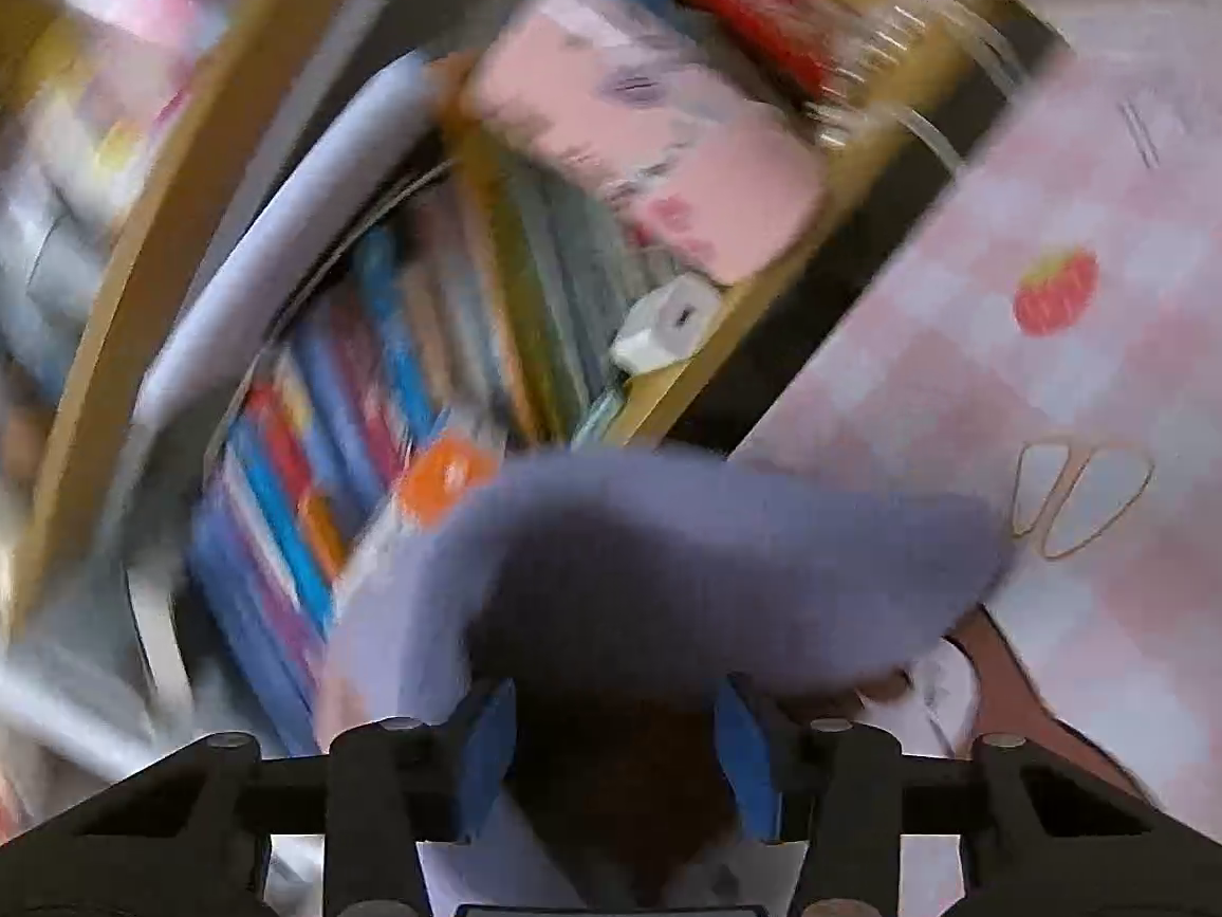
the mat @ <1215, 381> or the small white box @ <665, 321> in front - the mat
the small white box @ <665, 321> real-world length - 6.4 cm
